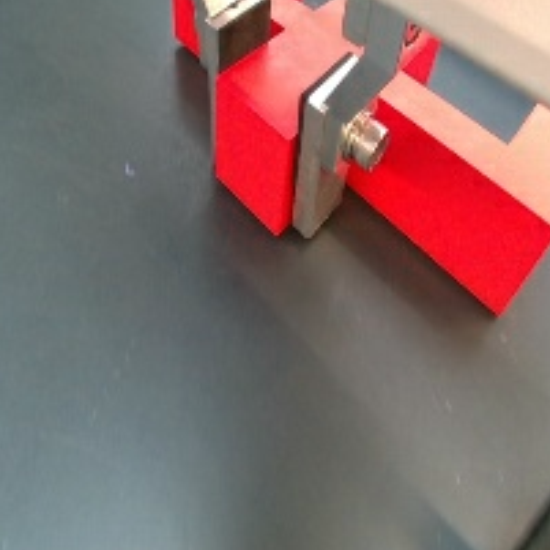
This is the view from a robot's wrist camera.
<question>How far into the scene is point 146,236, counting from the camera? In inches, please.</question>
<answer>5.4 in</answer>
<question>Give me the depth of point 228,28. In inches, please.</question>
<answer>5.0 in</answer>
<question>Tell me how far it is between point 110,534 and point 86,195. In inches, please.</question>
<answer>3.3 in</answer>
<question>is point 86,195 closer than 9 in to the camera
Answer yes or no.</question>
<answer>yes</answer>
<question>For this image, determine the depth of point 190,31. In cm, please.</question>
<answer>17.7 cm</answer>
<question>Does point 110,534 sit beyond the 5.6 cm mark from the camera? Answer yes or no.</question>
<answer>yes</answer>
